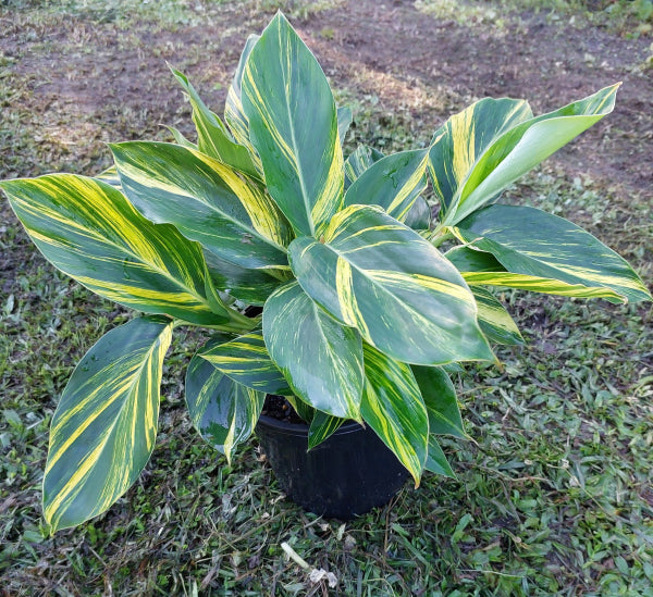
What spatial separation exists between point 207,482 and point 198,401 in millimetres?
464

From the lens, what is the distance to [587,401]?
4.40 feet

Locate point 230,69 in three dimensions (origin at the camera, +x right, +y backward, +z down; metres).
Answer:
(-0.49, -2.62, -1.18)

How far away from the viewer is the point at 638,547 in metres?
1.07

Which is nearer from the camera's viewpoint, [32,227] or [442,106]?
[32,227]

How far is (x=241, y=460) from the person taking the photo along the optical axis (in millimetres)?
1240

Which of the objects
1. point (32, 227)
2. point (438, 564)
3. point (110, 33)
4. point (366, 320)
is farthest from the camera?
point (110, 33)

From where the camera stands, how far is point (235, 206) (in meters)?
0.73

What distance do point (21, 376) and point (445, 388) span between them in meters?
1.21

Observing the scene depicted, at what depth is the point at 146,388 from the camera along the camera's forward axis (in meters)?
0.71

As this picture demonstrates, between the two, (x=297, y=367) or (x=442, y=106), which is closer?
(x=297, y=367)

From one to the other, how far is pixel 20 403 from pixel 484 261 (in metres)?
1.25

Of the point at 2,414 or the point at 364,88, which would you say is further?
the point at 364,88

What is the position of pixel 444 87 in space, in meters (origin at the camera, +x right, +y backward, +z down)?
(0.59, -2.54, -1.05)

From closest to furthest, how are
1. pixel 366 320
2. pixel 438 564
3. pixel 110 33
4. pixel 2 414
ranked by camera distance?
1. pixel 366 320
2. pixel 438 564
3. pixel 2 414
4. pixel 110 33

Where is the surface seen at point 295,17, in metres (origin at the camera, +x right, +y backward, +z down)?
(-0.19, -3.12, -1.71)

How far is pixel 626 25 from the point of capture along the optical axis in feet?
10.3

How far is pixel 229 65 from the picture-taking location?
8.68 feet

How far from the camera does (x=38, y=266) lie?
172cm

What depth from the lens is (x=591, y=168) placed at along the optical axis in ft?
6.88

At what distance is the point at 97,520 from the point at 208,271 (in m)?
0.75

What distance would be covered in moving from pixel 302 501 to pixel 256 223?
0.67 meters

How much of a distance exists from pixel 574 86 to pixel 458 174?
6.84ft
